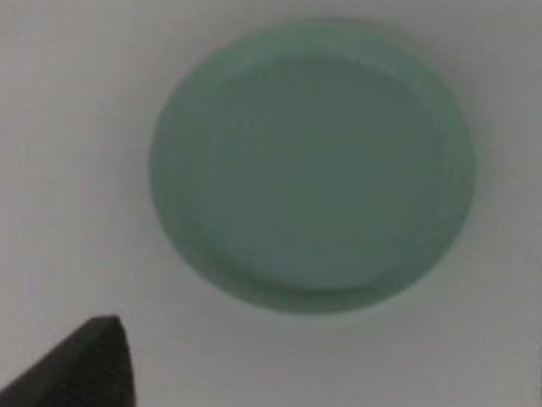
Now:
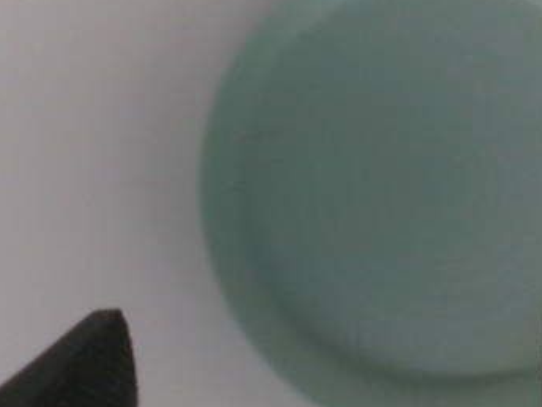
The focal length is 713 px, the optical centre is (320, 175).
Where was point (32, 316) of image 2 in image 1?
[19, 237]
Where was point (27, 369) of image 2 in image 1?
on the gripper
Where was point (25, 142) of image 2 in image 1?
[34, 135]
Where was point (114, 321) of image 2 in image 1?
on the gripper
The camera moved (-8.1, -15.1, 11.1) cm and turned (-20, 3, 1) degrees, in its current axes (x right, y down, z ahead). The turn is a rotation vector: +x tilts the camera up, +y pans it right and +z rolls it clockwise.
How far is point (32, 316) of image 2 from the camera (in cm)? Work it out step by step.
Match in image 1: (19, 237)
Lens distortion: small
Corrected for the turn = (19, 237) rotated by (20, -3, -1) degrees = (-37, -12)
Parallax in y = -12 - 316 = -328 px
Pixels from centre = -12 - 175 = -187 px
Depth = (focal length · move down - pixels from centre · move ahead) / parallax = (713 · (-15.1) - (-187) · 11.1) / (-328) = (-10766.3 - (-2075.7)) / (-328) = -8690.6 / (-328) = 26.5 cm
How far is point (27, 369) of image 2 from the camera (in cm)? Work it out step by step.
Match in image 1: it moves with the camera, so can't triangulate
Estimated depth ≈ 9.8 cm
